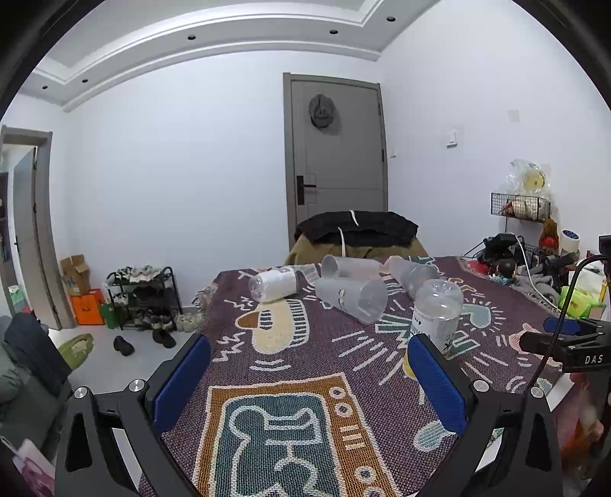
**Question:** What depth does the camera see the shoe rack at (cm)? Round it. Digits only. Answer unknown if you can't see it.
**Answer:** 159

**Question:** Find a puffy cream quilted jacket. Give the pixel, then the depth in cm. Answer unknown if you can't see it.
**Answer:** unknown

